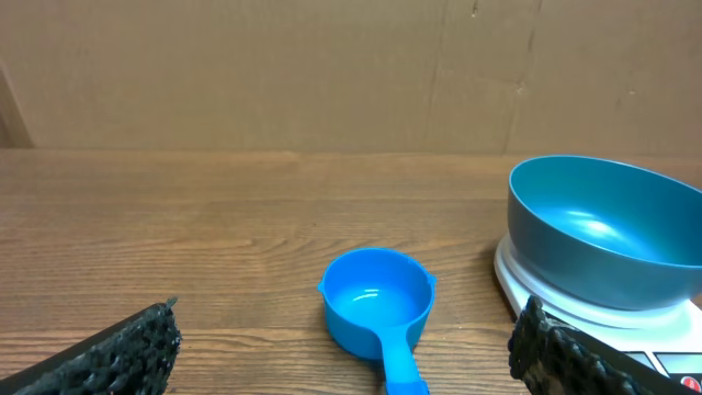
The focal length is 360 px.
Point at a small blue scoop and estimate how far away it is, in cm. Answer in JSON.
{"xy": [376, 285], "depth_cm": 32.0}
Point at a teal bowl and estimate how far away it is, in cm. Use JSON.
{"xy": [606, 217], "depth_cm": 35.7}
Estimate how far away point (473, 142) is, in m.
0.622
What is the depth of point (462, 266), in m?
0.368
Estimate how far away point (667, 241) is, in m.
0.314
